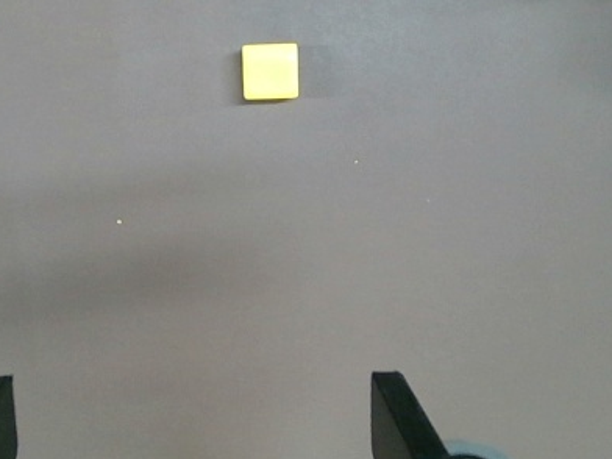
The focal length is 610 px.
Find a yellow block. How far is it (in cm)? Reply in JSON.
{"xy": [272, 61], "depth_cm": 55.1}
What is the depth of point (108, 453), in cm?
64.9
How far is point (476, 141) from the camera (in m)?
0.593
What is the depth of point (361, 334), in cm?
62.3
